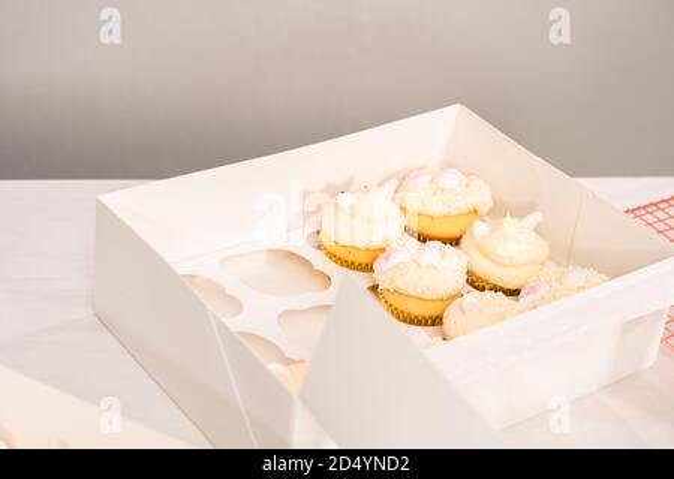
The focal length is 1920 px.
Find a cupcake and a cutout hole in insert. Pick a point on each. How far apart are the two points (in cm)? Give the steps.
Cupcake: pixel (442, 204), depth ≈ 140.8 cm
Cutout hole in insert: pixel (276, 273), depth ≈ 138.8 cm
Offset in the image plane ≈ 13.1 cm
Depth offset = 140.8 - 138.8 = 2.0 cm
Distance = √(offset in the image plane² + depth offset²) = √(13.1² + 2.0²) = 13.3 cm
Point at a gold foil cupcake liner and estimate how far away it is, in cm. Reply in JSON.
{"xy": [409, 316], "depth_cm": 134.7}
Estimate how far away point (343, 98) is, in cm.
159.4
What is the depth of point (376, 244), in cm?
138.8
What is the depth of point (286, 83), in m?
1.580
